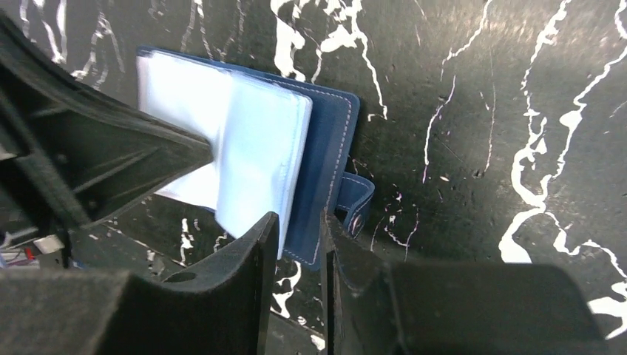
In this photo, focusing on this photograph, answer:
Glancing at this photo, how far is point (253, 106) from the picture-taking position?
0.18 metres

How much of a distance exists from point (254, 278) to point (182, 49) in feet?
0.55

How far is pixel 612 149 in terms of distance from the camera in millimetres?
134

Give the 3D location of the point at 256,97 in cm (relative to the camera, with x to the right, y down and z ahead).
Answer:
(-3.1, -4.5, 17.4)

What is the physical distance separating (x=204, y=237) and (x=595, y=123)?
24.1cm

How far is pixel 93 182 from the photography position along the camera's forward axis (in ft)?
0.54

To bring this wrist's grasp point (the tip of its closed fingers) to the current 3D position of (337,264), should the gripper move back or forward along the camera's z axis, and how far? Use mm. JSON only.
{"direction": "back", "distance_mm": 58}

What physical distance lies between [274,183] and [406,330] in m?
0.14

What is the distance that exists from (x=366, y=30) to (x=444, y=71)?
0.04 meters

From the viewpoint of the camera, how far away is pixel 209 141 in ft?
0.65

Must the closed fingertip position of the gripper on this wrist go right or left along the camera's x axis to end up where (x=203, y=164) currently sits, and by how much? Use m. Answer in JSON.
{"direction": "left", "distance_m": 0.062}

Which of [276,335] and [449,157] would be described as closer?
[449,157]

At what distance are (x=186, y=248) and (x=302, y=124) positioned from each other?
158 millimetres

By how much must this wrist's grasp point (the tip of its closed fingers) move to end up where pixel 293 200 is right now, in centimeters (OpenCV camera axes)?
(-0.4, -0.6, 4.4)

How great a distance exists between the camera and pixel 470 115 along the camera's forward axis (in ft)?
0.50

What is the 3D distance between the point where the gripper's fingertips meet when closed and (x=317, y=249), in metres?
0.06

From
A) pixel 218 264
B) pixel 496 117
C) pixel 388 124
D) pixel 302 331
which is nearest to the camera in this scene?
pixel 218 264

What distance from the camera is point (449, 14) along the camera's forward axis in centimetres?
14.4

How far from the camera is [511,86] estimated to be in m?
0.14

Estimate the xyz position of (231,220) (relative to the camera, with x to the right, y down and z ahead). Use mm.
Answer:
(-52, 25, 203)

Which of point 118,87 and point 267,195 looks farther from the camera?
point 118,87

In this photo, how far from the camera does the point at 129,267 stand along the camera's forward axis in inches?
11.89

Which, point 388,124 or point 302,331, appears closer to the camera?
point 388,124

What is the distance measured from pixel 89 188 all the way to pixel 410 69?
177 mm

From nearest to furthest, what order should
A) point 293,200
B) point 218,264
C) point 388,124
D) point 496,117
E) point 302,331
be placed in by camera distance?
point 218,264
point 496,117
point 388,124
point 293,200
point 302,331

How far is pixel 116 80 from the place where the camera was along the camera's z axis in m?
0.24

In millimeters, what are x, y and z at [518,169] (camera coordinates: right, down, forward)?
(96, -5, 150)
